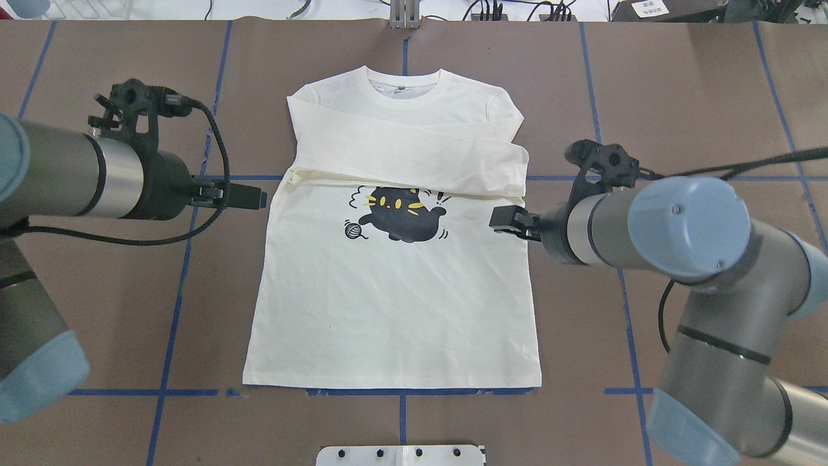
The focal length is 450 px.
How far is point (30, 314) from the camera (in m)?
0.386
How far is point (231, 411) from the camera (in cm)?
74.0
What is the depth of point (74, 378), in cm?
40.0
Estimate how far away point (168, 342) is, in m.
0.785
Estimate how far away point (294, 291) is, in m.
0.817
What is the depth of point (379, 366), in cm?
76.6
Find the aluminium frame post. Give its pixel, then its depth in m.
(404, 14), 0.992 m
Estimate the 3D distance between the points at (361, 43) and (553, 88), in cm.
43.7
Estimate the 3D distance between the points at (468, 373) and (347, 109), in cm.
57.5
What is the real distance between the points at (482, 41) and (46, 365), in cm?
96.0
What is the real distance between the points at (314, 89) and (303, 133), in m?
0.129
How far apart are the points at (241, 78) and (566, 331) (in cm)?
83.5
